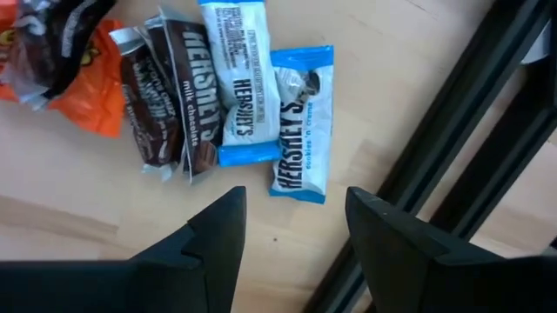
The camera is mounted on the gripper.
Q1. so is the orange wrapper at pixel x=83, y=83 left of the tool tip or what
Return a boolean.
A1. true

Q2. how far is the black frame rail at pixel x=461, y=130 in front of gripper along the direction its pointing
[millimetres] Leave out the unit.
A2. 63

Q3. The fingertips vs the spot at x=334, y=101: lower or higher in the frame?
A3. lower

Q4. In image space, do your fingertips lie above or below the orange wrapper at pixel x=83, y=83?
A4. below

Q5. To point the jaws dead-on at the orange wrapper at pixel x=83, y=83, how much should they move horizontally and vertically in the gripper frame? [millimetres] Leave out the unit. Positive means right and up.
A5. (-97, +42)

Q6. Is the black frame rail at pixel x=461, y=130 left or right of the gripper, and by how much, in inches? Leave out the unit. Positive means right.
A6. +3.8

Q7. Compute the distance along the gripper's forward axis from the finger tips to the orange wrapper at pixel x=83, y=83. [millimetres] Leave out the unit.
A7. 32

